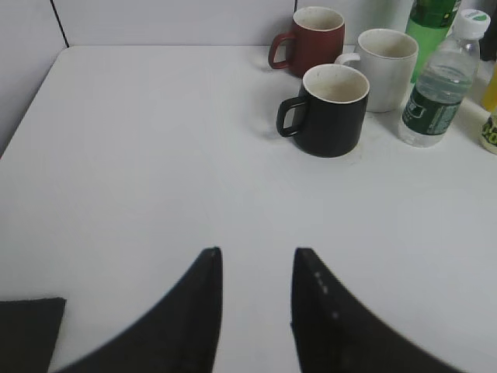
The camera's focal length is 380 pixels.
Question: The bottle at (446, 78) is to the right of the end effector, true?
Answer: Yep

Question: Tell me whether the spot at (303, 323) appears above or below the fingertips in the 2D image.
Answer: Below

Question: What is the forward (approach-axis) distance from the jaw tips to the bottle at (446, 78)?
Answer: 0.349 m

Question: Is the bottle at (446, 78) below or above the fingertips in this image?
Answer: Above

